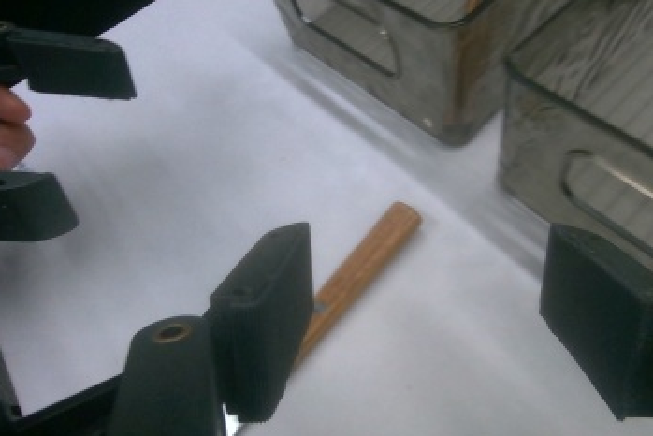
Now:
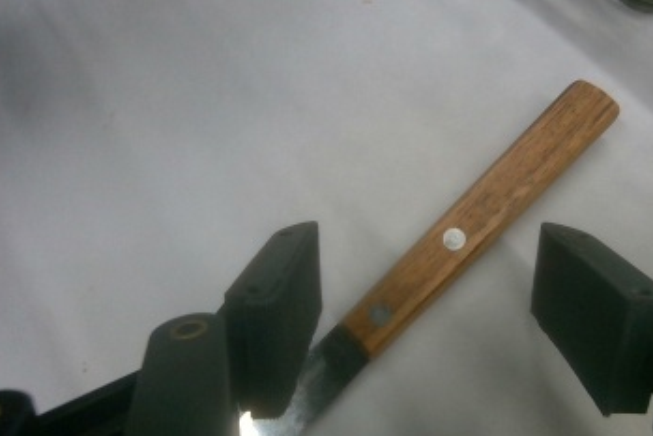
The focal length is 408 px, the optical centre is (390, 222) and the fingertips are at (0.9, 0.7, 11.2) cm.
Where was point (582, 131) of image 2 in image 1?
[396, 233]
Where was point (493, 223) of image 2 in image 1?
[341, 296]
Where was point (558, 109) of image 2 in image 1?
[382, 221]
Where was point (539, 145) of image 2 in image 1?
[371, 244]
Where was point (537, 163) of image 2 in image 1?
[369, 256]
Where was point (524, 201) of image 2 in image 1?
[362, 280]
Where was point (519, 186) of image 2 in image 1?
[357, 272]
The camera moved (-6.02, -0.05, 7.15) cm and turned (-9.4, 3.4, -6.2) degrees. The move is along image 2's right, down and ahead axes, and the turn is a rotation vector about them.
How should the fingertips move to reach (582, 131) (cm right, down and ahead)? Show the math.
Same point in image 1: (396, 233)
Lens distortion: small
With the camera's turn undone = (396, 233) rotated by (9.4, -3.4, 6.2) degrees = (374, 165)
Shift in x = 374 - 582 = -208 px
Pixels from centre = 374 - 390 = -16 px
Depth = (focal length * move right - pixels from centre * move ahead) / shift = (408 * (-6.02) - (-16) * 7.15) / (-208) = (-2456.16 - (-114.4)) / (-208) = -2341.76 / (-208) = 11.3 cm
Right of the camera = (x - centre x) * depth / focal length = (582 - 390) * 11.3 / 408 = 5.3 cm
Down from the camera = (y - centre y) * depth / focal length = (131 - 222) * 11.3 / 408 = -2.5 cm
From the fingertips = (right, down, depth) - fingertips = (5.3, -2.5, 11.3) - (0.9, 0.7, 11.2) = (4.4, -3.2, 0.1) cm
If I closed now, would that point be between the fingertips? no
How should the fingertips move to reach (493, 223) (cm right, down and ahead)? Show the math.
Same point in image 1: (341, 296)
Lens distortion: small
With the camera's turn undone = (341, 296) rotated by (9.4, -3.4, 6.2) degrees = (313, 222)
Shift in x = 313 - 493 = -180 px
Pixels from centre = 313 - 390 = -77 px
Depth = (focal length * move right - pixels from centre * move ahead) / shift = (408 * (-6.02) - (-77) * 7.15) / (-180) = (-2456.16 - (-550.55)) / (-180) = -1905.61 / (-180) = 10.6 cm
Right of the camera = (x - centre x) * depth / focal length = (493 - 390) * 10.6 / 408 = 2.7 cm
Down from the camera = (y - centre y) * depth / focal length = (223 - 222) * 10.6 / 408 = 0.0 cm
From the fingertips = (right, down, depth) - fingertips = (2.7, 0.0, 10.6) - (0.9, 0.7, 11.2) = (1.8, -0.7, -0.6) cm
If I closed now, would that point be between the fingertips? yes
